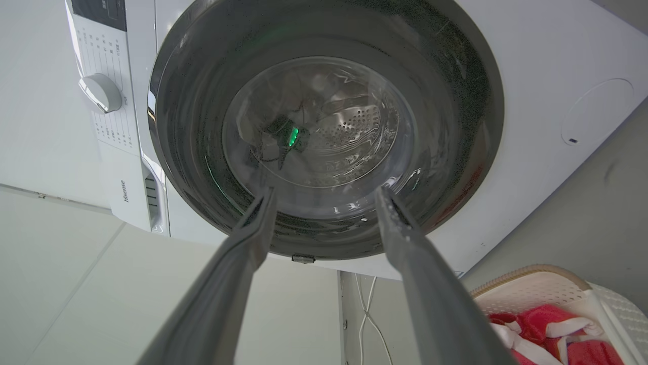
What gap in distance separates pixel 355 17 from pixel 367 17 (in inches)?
0.49

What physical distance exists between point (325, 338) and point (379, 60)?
135.6cm

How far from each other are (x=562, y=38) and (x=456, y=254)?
0.45 metres

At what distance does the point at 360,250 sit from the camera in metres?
0.50

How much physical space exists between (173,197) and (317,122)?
29.6cm

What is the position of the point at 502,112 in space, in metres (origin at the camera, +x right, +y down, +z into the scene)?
(0.238, -0.088, 0.317)

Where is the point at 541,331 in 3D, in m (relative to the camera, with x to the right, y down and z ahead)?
(0.391, 0.268, 0.414)

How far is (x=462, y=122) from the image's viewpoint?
0.33 meters

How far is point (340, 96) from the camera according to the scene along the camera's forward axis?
0.39 m

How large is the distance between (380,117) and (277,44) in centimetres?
19.5

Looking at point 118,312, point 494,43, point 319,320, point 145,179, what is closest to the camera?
point 494,43

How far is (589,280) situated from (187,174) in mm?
694

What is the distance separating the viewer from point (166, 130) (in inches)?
13.31

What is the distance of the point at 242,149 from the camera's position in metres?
0.41

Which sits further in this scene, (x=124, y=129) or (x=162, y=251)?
(x=162, y=251)

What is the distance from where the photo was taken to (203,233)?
49.4cm

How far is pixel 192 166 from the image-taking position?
0.38 meters

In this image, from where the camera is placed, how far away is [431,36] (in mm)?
263

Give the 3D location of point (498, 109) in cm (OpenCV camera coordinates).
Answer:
(22.8, -9.1, 31.2)

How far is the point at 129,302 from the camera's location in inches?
39.12

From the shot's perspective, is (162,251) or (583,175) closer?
(583,175)

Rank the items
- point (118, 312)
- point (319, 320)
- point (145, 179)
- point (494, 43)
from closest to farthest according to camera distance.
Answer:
1. point (494, 43)
2. point (145, 179)
3. point (118, 312)
4. point (319, 320)

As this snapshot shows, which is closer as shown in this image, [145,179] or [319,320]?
[145,179]
